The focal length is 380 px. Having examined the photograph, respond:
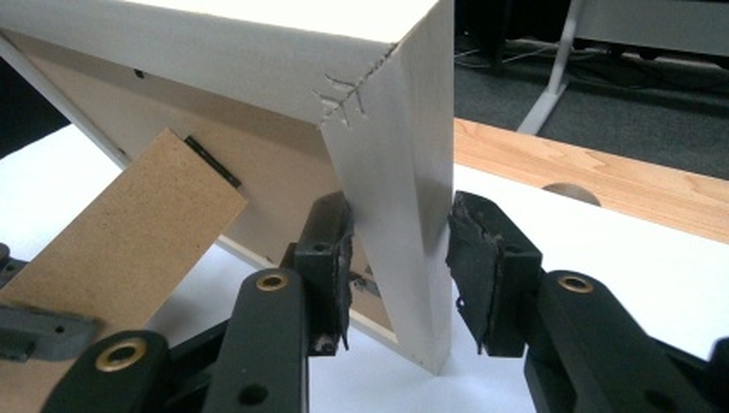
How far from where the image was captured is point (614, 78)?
5.139 ft

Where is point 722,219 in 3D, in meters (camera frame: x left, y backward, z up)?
(-0.280, -0.290, -0.011)

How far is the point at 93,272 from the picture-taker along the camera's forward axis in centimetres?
16.4

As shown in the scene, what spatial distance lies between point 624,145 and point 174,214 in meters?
1.512

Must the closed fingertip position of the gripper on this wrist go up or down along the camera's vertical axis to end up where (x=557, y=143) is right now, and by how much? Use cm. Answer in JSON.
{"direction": "up", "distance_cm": 6.9}

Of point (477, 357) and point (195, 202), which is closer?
point (195, 202)

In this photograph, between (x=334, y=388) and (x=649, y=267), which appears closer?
(x=334, y=388)

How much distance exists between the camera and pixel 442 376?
8.14 inches

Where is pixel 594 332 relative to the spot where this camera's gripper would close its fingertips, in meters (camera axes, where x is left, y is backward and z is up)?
(-0.025, 0.057, -0.012)

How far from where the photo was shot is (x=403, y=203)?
0.085 metres

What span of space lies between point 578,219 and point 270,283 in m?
0.273

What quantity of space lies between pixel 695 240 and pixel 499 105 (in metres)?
1.395

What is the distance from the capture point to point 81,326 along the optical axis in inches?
6.06

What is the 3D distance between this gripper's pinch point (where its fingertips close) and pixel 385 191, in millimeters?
30

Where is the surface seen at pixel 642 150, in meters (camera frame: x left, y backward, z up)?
(-0.949, -1.264, 0.188)

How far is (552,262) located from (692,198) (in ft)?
0.526

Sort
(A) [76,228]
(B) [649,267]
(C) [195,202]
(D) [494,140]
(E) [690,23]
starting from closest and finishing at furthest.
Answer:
1. (A) [76,228]
2. (C) [195,202]
3. (B) [649,267]
4. (D) [494,140]
5. (E) [690,23]

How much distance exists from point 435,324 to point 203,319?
0.164 meters

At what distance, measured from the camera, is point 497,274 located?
0.074 m

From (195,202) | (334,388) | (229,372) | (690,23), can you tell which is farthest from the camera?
(690,23)

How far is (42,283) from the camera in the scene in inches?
6.09

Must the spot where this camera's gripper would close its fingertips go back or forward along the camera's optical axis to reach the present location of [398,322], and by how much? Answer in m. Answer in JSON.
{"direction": "forward", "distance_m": 0.061}

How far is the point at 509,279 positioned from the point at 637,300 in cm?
21.3

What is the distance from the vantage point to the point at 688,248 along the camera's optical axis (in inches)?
9.88

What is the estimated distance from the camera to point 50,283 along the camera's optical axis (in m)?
0.156

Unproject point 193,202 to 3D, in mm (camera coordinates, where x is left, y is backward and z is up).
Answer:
(83, -181, 2)
